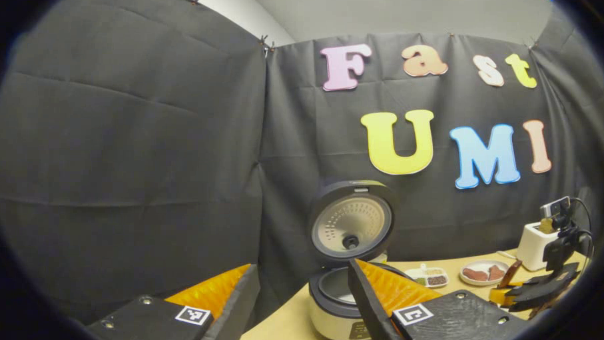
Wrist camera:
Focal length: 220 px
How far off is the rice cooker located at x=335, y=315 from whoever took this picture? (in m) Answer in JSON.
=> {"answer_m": 0.363}
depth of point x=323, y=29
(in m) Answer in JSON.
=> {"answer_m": 2.476}
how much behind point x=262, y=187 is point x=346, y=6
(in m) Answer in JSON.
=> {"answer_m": 0.815}
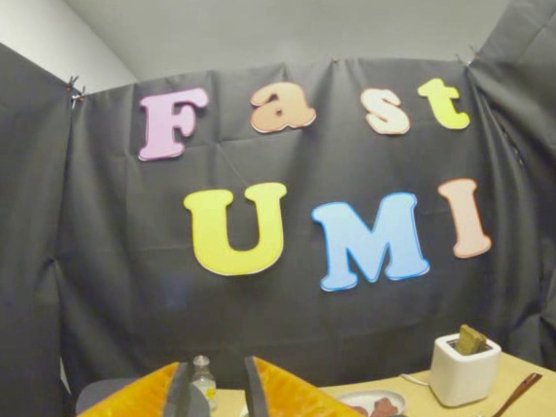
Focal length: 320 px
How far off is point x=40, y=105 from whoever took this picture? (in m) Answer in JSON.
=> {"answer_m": 1.014}
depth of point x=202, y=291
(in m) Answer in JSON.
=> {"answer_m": 0.978}
